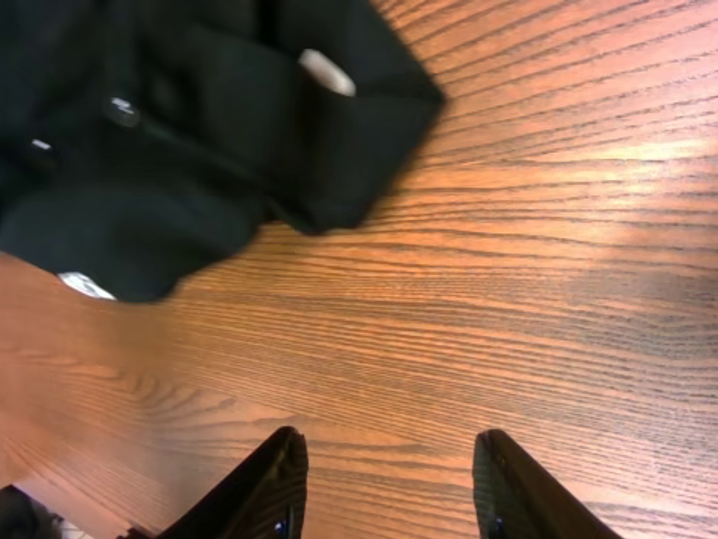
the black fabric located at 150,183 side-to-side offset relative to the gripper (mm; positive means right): -118
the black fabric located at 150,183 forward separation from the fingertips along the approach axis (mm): 165
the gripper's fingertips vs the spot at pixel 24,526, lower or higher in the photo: higher
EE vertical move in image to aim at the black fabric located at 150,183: up
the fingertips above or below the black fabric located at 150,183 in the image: below
